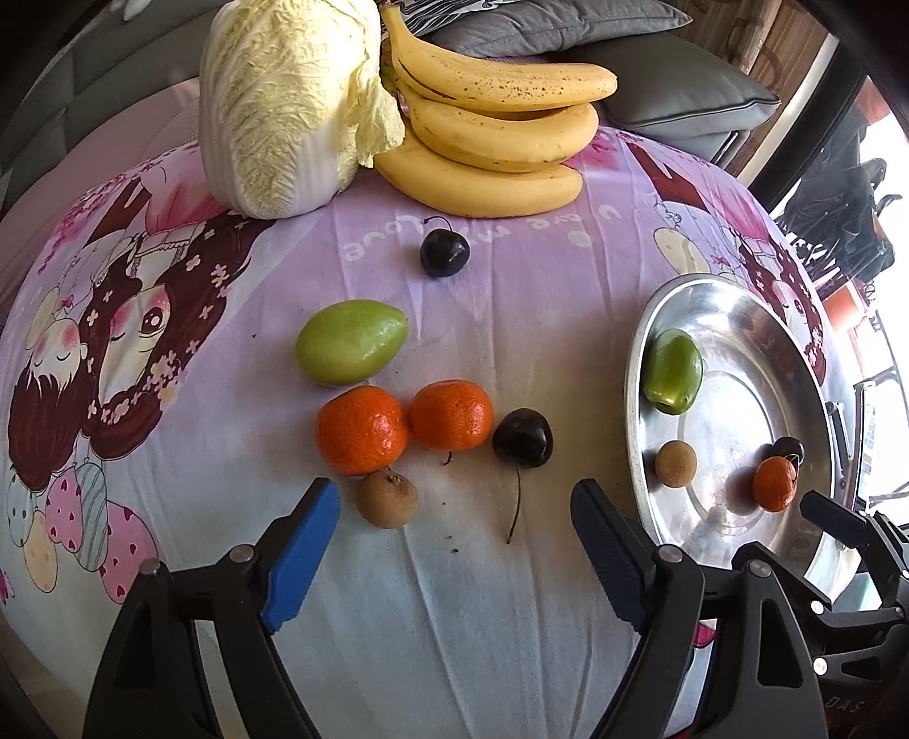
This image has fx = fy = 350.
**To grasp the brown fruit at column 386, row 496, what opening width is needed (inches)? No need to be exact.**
I'd say 1 inch.

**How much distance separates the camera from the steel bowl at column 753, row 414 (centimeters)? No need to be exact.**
The steel bowl at column 753, row 414 sits about 19 centimeters away.

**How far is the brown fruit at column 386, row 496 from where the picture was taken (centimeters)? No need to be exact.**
Looks like 13 centimeters.

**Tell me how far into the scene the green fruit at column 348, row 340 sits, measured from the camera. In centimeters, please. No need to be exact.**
It's roughly 15 centimeters from the lens.

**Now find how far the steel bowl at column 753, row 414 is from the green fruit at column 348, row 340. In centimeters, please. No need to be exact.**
roughly 28 centimeters

